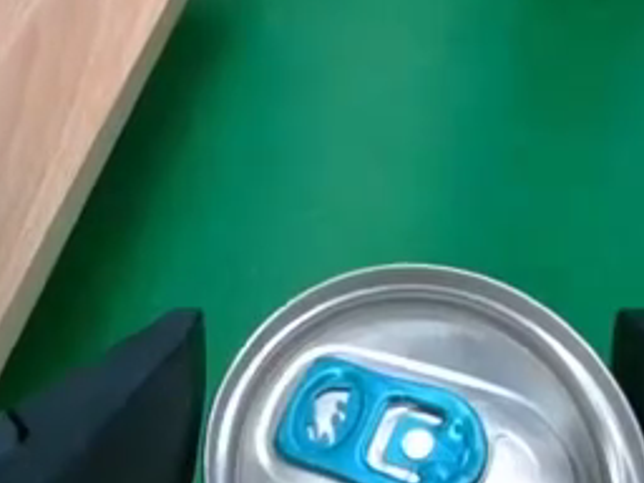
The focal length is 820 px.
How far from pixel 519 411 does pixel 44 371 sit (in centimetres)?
20.6

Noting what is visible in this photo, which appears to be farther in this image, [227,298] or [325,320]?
[227,298]

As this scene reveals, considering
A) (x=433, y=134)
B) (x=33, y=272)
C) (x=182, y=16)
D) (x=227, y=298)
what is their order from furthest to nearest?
(x=182, y=16) → (x=433, y=134) → (x=227, y=298) → (x=33, y=272)

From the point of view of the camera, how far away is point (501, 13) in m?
0.36

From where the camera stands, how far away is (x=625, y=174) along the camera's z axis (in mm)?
299

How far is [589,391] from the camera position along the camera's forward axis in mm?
89

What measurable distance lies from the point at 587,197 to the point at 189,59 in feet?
0.57

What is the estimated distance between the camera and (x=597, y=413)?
0.09 metres

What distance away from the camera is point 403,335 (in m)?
0.10

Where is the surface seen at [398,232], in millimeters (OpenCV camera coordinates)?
(27, -3, 288)

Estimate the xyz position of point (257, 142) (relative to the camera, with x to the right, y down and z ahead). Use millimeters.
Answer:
(-25, -39, 318)

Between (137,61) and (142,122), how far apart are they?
0.05m

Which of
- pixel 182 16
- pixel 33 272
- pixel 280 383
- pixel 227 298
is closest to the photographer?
pixel 280 383

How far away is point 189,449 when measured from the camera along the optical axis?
97 mm

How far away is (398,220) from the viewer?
0.956 feet

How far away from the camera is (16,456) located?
0.07 meters

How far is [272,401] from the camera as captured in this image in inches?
3.58

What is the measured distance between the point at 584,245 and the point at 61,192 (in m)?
0.17

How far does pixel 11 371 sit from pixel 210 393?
0.07 metres

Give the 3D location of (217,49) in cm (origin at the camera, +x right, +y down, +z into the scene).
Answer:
(-4.5, -8.4, 35.3)

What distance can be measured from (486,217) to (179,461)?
212 mm

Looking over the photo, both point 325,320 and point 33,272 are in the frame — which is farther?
point 33,272

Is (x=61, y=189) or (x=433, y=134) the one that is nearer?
(x=61, y=189)
